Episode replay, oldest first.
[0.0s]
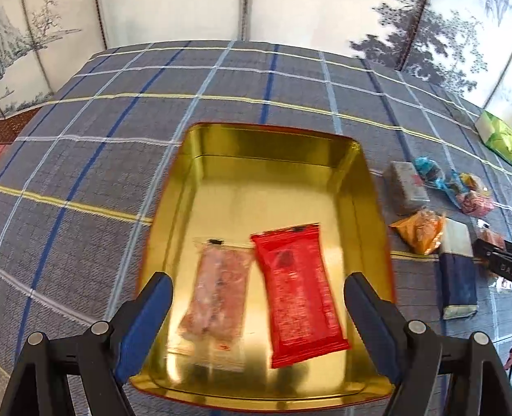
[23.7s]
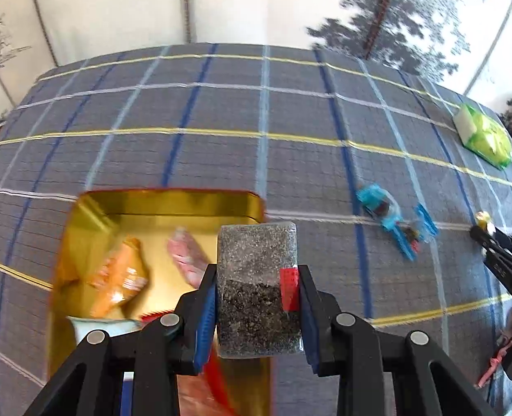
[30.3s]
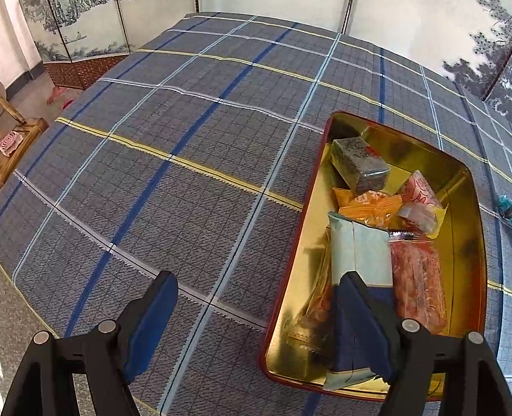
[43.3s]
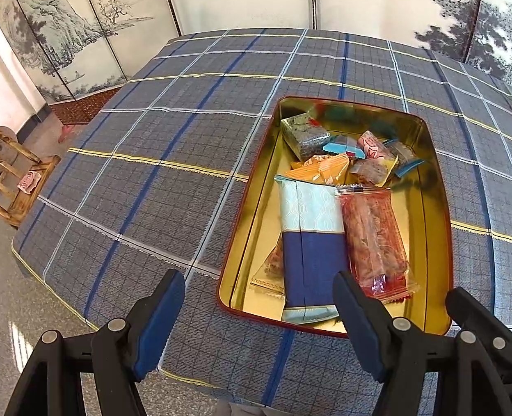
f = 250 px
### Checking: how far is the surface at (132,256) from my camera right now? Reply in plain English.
The distance from the camera to the surface at (132,256) comes out to 24.3 cm.

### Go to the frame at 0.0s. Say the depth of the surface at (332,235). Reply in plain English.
Looking through the camera, the surface at (332,235) is about 23.3 cm away.

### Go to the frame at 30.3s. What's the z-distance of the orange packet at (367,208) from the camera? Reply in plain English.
The camera depth at the orange packet at (367,208) is 19.0 cm.

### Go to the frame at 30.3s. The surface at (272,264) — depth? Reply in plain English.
From where the picture was taken, the surface at (272,264) is about 20.1 cm away.

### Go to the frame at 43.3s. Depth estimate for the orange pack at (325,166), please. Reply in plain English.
Seen from the camera, the orange pack at (325,166) lies at a depth of 22.8 cm.

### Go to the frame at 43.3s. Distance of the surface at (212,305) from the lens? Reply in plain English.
Along the camera's viewing axis, the surface at (212,305) is 20.8 cm out.

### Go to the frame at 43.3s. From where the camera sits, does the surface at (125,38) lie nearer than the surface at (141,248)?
no

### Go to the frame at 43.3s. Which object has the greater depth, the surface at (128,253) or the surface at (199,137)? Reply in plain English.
Looking at the surface at (128,253) and the surface at (199,137), the one further back is the surface at (199,137).

